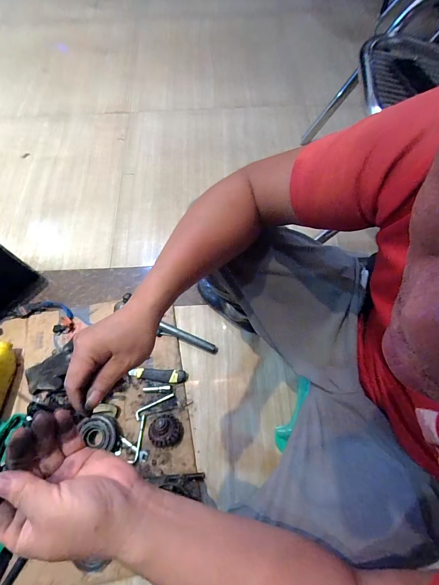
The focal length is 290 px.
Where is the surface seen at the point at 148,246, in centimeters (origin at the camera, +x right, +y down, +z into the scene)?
(-26.4, -16.8, 106.0)

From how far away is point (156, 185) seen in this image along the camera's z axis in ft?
3.737

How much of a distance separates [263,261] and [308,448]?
0.954 ft

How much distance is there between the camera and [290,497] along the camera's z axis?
0.365 metres

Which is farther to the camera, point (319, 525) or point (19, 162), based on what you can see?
point (19, 162)

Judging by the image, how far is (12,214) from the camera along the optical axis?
1.196 metres

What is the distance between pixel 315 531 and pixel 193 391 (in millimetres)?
541

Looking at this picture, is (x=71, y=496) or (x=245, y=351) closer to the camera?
(x=71, y=496)

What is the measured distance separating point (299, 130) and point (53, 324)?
137.8cm

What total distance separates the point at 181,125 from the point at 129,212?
1.920ft

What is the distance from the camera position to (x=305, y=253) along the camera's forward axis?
1.587 feet

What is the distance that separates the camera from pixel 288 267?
18.74 inches

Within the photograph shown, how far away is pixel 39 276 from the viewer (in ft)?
3.181

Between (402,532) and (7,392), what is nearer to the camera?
(402,532)

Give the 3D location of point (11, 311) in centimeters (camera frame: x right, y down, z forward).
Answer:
(-67.6, 6.1, 93.1)

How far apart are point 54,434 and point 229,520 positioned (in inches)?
7.15

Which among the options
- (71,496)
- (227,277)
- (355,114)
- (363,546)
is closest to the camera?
(71,496)

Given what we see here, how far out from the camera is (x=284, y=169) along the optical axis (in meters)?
0.355

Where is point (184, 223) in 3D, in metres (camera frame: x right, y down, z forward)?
(-0.046, -0.091, 0.380)

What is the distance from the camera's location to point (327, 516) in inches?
13.63

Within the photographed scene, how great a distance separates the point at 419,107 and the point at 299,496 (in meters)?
0.440

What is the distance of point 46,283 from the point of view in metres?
0.989

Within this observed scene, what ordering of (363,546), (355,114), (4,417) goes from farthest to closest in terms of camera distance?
1. (355,114)
2. (4,417)
3. (363,546)
